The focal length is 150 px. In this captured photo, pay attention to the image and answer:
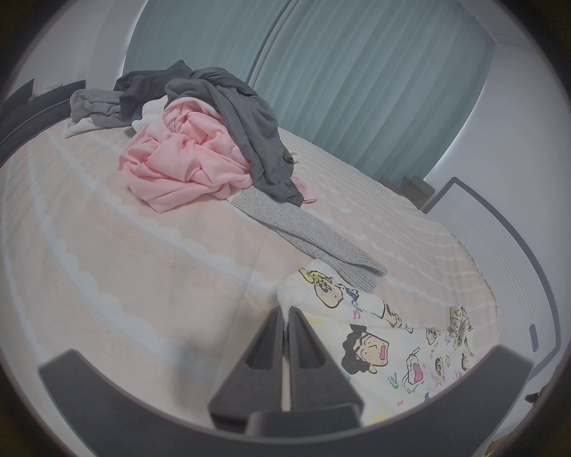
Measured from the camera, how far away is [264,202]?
0.194 meters

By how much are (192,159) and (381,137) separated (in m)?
1.380

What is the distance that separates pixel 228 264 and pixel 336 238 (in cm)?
15.0

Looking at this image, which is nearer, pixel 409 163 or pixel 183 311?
pixel 183 311

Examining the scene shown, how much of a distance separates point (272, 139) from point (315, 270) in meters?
0.212

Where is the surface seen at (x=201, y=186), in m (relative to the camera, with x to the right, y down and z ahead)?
(-0.093, -0.046, 0.156)

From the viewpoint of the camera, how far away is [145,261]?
0.096 m

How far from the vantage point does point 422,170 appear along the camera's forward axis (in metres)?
1.130

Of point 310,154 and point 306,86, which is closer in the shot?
point 310,154

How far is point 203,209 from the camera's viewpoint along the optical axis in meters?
0.161

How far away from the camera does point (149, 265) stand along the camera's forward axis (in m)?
0.096

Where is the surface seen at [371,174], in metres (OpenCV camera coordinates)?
(0.770, -0.478, 1.224)

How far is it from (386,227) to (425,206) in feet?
3.734

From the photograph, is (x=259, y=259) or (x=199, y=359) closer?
(x=199, y=359)

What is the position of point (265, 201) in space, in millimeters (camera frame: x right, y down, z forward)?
(-25, -34, 195)

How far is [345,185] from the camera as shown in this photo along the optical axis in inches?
18.74

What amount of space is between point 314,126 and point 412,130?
2.796ft

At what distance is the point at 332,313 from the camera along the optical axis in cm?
10.6

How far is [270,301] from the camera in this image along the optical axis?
123mm

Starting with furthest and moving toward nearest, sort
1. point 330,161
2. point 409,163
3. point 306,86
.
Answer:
point 409,163 > point 306,86 > point 330,161

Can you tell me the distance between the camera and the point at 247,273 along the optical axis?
0.132m

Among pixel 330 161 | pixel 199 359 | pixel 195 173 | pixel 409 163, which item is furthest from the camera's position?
pixel 409 163

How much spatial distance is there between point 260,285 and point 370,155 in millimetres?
1392
